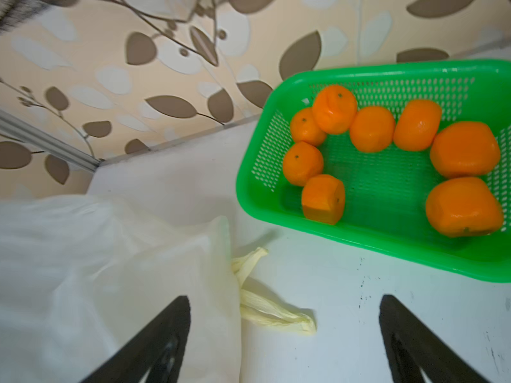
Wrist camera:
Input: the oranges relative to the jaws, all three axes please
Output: 14.3 cm to the right / 1.1 cm up / 29.0 cm forward
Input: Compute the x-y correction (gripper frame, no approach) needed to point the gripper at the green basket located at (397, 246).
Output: 12.6 cm to the right / 7.2 cm down
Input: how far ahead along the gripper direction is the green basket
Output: 12.4 cm
